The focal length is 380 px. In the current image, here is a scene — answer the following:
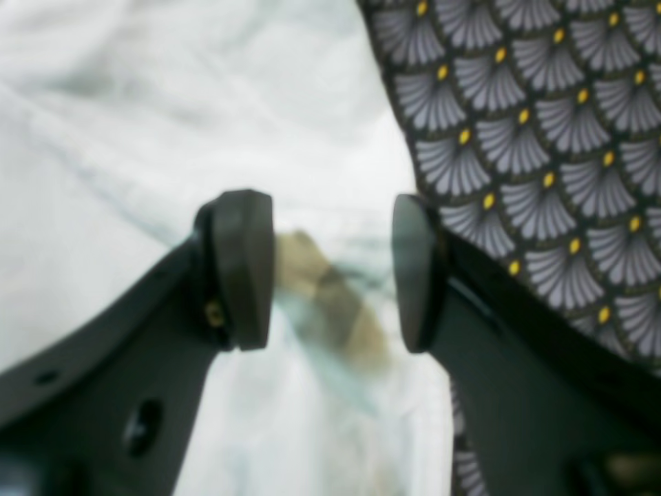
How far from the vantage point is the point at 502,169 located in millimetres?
150

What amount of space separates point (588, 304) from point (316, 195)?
0.370ft

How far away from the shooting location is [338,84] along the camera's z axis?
15.0 centimetres

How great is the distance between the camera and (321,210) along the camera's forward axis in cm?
14.3

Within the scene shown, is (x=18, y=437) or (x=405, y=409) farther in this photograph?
(x=405, y=409)

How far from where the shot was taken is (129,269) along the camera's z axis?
13.7 centimetres

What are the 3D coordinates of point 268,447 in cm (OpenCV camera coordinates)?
(-2.2, 7.0, 13.2)

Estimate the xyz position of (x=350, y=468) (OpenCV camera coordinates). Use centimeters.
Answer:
(0.7, 7.8, 13.3)

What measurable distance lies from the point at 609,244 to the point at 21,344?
0.731 ft

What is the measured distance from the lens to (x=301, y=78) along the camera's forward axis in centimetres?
15.0

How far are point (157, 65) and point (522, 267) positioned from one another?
0.162m

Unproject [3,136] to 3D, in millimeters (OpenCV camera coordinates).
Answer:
(-122, -42, 140)

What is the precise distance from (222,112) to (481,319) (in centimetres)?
12.2

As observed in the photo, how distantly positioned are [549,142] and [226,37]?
137mm

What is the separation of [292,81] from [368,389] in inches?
4.77

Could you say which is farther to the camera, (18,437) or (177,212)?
(177,212)

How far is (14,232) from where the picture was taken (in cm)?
13.6

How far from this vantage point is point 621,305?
0.145 m

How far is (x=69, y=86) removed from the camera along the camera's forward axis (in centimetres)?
14.4

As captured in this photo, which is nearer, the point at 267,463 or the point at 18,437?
the point at 18,437

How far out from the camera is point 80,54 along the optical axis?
0.146 metres
